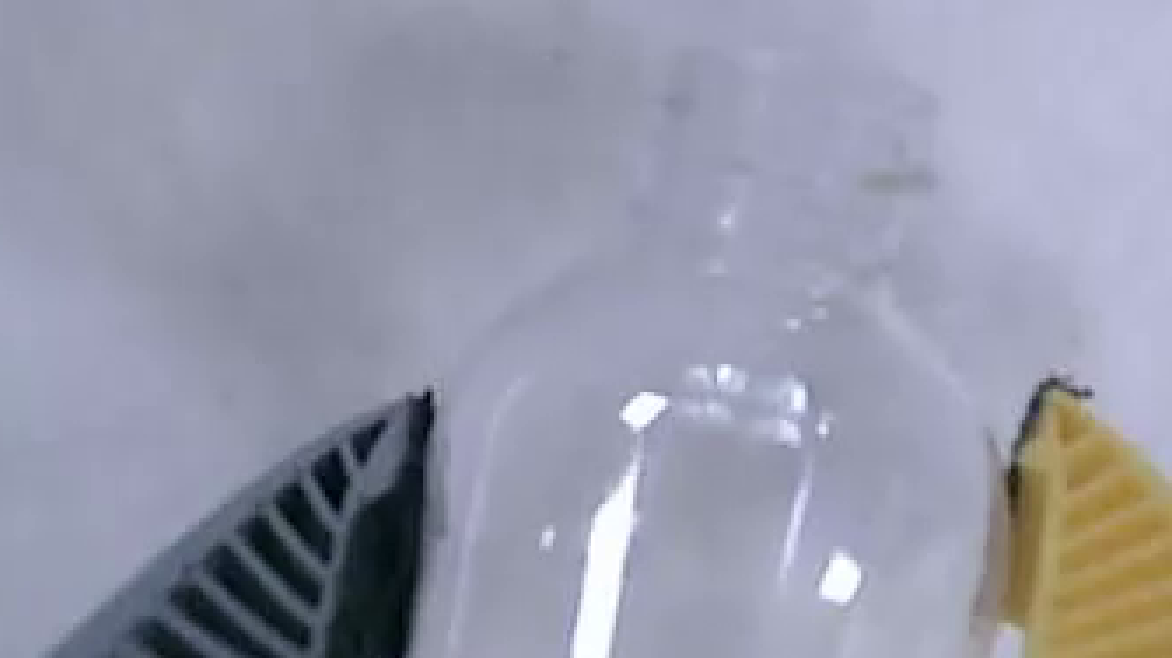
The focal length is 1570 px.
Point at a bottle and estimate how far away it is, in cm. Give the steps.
Location: (711, 596)
Opposite edges: (433, 542), (1003, 548)
Size in pixels = √((1003 - 433)² + (548 - 542)²) = 570 px
True size ≈ 4.3 cm
Distance = focal length × true size / size in pixels = 1570 × 4.3 / 570 = 11.8 cm
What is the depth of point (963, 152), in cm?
13.3
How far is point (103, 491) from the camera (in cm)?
13.6
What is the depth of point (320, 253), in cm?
13.3
